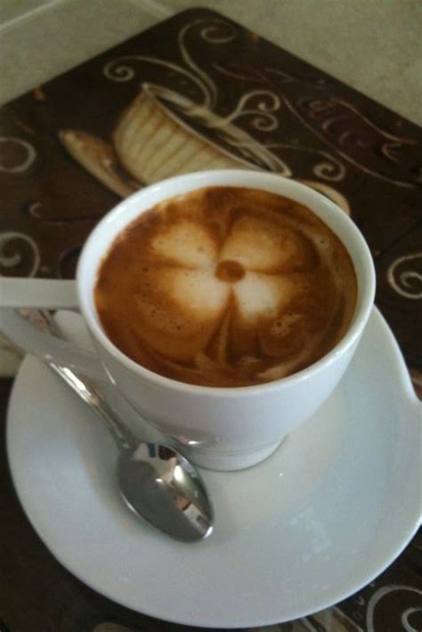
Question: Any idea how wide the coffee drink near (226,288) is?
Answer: 0.082 m

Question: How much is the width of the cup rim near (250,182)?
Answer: 0.090 m

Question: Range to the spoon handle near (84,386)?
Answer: 0.360 m

